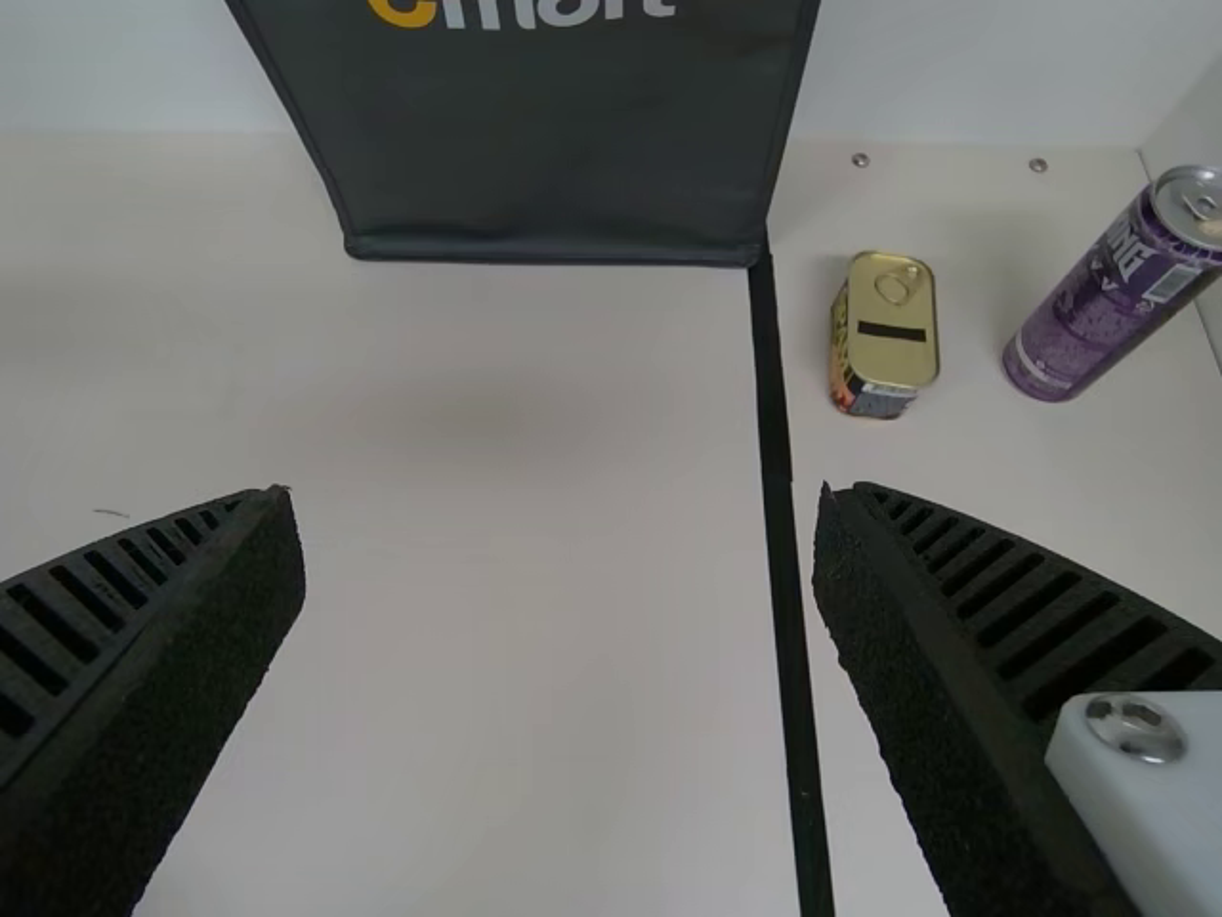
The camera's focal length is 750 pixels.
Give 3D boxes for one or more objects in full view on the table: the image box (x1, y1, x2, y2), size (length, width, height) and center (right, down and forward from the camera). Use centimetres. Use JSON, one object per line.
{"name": "gold rectangular tin can", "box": [831, 252, 939, 418], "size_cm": [10.1, 6.1, 4.9], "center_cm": [17.1, -7.4, 48.5]}

